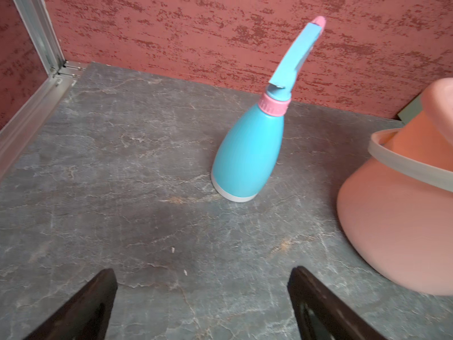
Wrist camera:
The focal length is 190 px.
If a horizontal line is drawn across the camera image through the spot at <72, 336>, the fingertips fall above it.
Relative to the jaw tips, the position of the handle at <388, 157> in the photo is higher.
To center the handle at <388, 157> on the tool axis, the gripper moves 190 millimeters to the right and 10 millimeters up.
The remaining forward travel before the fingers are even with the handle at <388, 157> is 115 millimeters.
